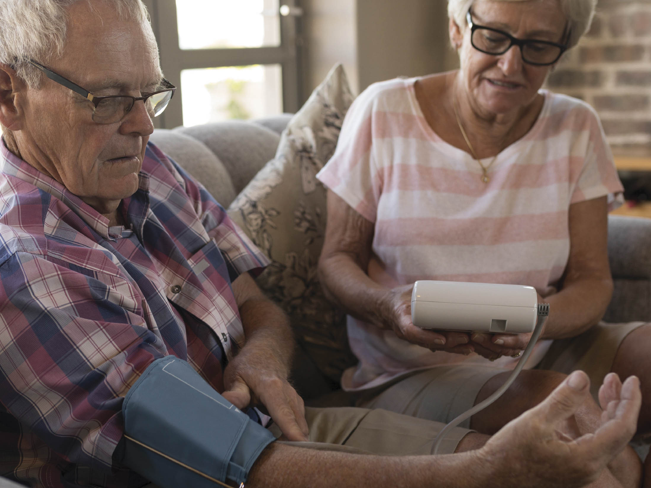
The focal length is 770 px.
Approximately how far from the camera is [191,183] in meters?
1.31

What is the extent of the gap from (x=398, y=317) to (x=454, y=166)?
41cm

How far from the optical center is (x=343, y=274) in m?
1.41

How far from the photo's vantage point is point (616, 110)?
380cm

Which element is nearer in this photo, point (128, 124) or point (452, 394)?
point (128, 124)

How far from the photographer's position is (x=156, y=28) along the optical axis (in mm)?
2866

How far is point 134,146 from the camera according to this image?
102cm

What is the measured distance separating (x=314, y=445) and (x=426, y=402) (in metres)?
0.43

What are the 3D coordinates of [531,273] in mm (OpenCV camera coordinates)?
(389, 56, 1453)

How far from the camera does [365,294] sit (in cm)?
134

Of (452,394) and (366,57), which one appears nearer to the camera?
(452,394)

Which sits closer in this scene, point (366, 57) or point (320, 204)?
point (320, 204)

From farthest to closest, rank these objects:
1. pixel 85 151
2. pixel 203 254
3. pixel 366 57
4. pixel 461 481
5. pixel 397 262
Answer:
pixel 366 57
pixel 397 262
pixel 203 254
pixel 85 151
pixel 461 481

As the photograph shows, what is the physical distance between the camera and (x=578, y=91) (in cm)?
387

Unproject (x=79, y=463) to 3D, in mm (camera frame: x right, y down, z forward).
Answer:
(-278, 247, 856)

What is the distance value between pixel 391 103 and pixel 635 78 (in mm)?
2644

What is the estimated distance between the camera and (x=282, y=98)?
347 centimetres

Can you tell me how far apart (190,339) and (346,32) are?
2472 millimetres

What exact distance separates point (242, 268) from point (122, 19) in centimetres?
45

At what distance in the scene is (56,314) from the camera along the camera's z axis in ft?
2.73

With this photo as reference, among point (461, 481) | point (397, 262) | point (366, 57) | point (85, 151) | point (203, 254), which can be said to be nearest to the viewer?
point (461, 481)

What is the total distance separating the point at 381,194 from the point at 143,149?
0.58 m

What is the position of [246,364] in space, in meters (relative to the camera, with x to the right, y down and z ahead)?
(-0.11, 0.17, 1.07)
